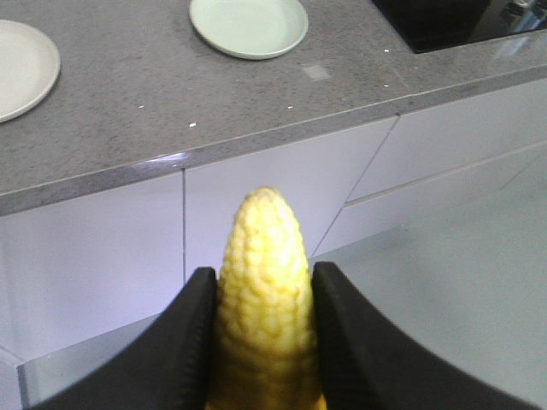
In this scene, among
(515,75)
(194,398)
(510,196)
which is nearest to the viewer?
(194,398)

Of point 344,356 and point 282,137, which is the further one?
point 282,137

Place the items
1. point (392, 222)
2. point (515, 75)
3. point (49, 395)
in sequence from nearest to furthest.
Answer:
point (515, 75) < point (49, 395) < point (392, 222)

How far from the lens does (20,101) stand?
0.504m

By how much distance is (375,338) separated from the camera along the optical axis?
7.9cm

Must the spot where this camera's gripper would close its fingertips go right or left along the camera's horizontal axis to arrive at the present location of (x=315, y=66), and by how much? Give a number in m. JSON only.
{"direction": "right", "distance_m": 0.083}

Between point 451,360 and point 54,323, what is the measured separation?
3.849 feet

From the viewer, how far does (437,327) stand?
4.644 feet

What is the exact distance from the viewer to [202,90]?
641 millimetres

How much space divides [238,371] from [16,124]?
1.647ft

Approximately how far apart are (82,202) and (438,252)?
1.349 metres

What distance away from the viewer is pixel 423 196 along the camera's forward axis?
1.247m

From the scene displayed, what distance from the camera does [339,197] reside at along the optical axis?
987 millimetres

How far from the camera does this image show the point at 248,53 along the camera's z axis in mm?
676

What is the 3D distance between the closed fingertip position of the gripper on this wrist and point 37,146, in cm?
46.7

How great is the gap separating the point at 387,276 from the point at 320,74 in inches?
39.15

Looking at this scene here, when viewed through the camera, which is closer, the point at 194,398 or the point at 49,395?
the point at 194,398

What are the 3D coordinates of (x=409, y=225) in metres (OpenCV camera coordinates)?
(0.547, 0.156, 1.617)

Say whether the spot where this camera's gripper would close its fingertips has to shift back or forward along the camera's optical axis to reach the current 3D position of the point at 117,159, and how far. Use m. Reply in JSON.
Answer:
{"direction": "forward", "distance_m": 0.434}

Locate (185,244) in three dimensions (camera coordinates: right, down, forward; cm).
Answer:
(-16.5, 12.3, 85.8)

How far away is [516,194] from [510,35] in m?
1.144

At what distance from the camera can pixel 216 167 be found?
2.161 ft

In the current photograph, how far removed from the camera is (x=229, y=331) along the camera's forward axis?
0.341 ft

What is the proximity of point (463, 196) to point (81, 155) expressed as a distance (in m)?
1.270

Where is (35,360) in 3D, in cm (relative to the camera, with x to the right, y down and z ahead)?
(-65.5, 50.1, 120.3)

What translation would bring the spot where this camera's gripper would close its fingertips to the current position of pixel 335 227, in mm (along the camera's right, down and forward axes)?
(190, 90, 1042)

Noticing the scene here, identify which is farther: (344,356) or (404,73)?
(404,73)
